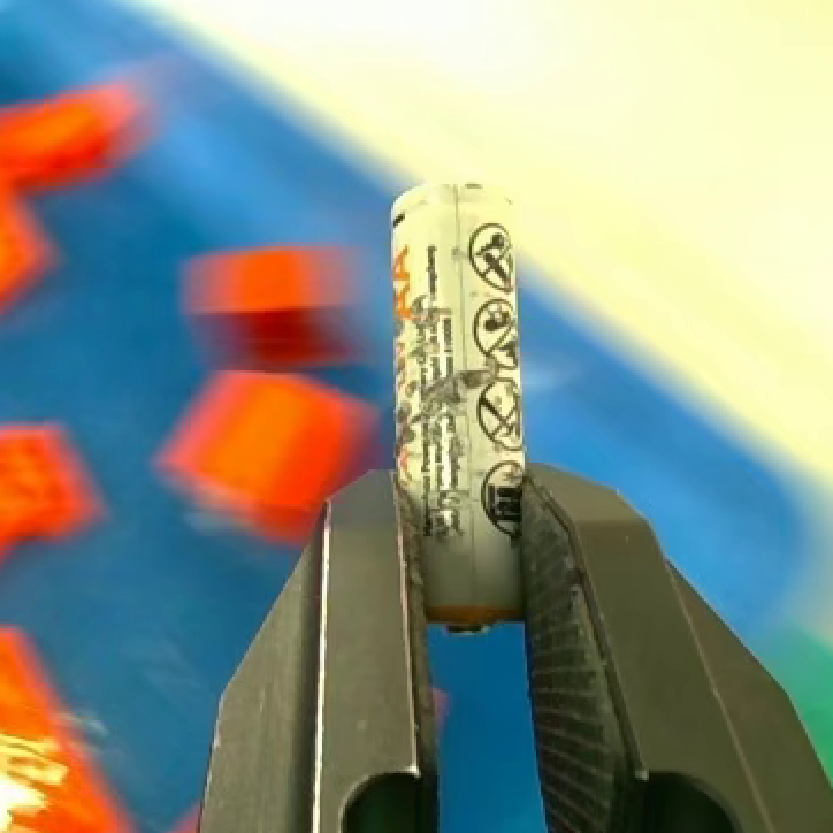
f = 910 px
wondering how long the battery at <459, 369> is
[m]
0.05
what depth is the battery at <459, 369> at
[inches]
4
